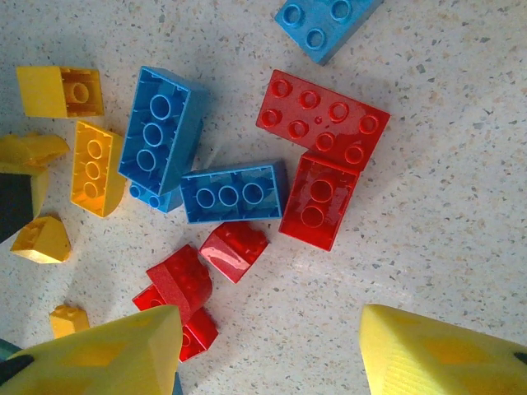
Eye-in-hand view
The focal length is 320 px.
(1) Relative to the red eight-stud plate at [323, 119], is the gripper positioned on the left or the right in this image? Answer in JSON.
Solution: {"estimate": "left"}
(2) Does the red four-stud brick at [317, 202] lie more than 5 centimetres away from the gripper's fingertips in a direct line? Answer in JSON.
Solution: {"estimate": true}
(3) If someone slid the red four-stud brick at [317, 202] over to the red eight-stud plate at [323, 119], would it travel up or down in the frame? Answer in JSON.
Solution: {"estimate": "up"}
